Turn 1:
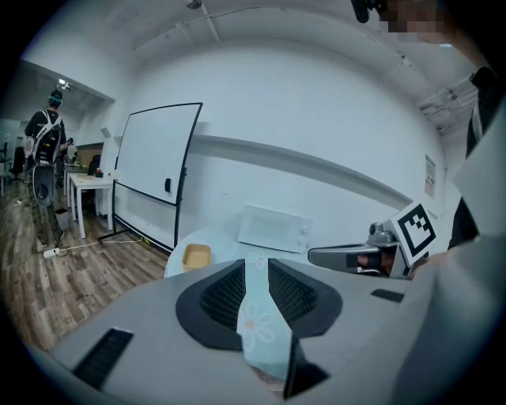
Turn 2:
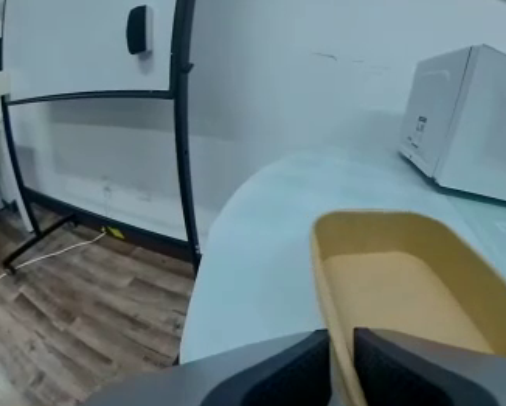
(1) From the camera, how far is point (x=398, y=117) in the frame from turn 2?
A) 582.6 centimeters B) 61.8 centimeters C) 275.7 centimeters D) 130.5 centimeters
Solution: B
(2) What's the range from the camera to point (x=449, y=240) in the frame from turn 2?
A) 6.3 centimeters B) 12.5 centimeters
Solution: B
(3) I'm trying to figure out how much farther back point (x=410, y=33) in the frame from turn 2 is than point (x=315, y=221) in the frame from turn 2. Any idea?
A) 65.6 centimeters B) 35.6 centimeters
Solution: B
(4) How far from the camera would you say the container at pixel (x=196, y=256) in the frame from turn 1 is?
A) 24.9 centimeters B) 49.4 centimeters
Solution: B
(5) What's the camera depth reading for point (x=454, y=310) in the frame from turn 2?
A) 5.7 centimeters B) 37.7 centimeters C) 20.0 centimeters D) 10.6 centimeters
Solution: D
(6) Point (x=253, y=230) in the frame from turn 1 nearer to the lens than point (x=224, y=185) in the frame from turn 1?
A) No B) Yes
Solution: B
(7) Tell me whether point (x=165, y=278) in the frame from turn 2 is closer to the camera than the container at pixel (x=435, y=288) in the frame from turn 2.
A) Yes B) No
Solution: B
